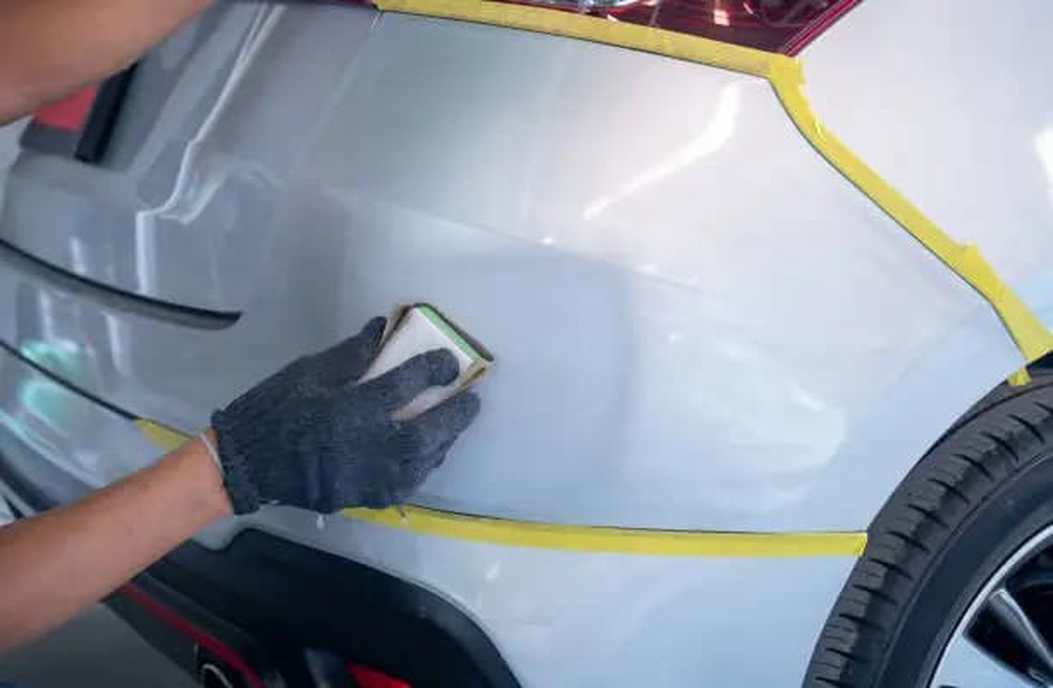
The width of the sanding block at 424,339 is 8 cm.
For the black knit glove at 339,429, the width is 11 cm.
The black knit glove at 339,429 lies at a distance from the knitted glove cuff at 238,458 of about 8 cm.
